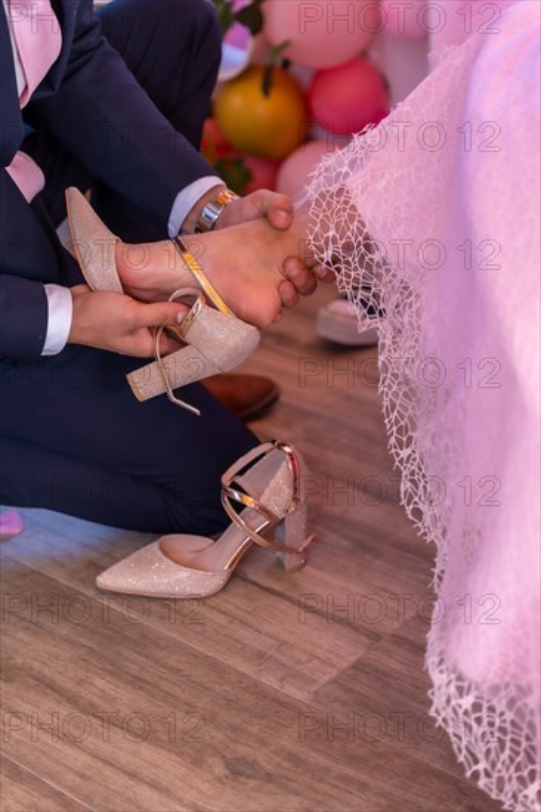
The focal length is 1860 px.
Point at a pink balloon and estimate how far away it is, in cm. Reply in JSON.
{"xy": [348, 98], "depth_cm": 274.3}
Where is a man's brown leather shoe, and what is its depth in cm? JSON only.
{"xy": [244, 393], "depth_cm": 227.0}
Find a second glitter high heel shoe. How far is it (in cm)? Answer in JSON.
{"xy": [197, 327], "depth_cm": 183.0}
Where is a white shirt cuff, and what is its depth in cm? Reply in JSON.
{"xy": [58, 319], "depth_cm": 182.7}
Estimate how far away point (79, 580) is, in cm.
195.3
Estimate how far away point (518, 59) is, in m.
1.54
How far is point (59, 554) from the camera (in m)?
2.00
